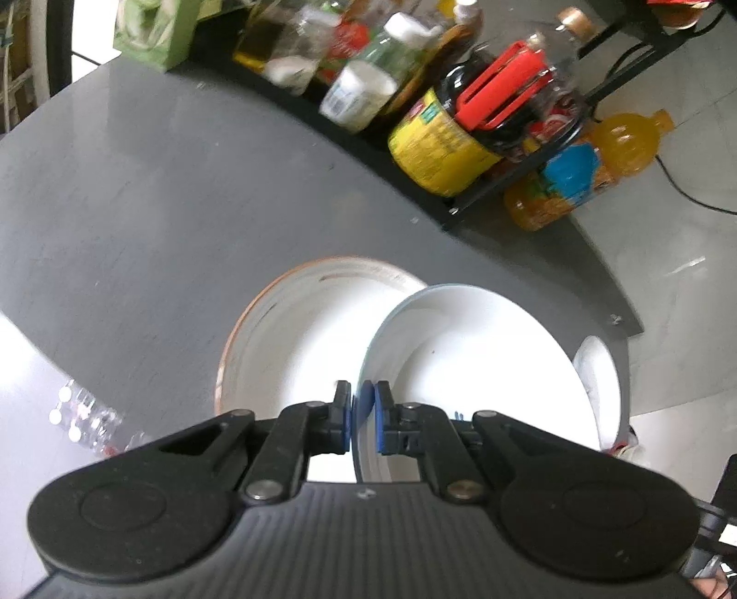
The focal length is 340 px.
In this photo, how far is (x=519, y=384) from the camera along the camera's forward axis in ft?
0.682

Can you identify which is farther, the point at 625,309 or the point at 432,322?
the point at 625,309

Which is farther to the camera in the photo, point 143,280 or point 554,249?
point 554,249

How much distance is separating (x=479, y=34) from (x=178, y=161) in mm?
301

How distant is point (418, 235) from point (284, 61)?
0.225 m

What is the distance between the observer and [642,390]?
2.649 ft

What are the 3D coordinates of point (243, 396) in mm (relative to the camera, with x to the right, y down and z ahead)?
(-72, 54, 184)

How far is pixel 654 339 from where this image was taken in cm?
62.2

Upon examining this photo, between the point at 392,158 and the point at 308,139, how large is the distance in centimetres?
8.5

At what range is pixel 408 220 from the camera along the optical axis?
1.105ft

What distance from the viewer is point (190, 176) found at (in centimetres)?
23.1

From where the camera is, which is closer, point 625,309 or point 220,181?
point 220,181

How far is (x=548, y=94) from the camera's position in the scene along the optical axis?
227mm

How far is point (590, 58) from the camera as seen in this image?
0.278 metres

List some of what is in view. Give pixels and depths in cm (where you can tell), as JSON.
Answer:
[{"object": "green box", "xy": [152, 27]}, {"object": "grey table", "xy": [137, 207], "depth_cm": 20.2}, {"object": "white plate", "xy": [469, 368], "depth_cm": 20.6}, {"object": "orange-rimmed white bowl", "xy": [295, 332], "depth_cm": 21.7}]

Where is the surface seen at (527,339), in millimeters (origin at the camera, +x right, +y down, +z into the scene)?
(107, 24, 209)

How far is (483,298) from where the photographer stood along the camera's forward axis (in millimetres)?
200

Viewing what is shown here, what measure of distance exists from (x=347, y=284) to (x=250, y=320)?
7.6 centimetres
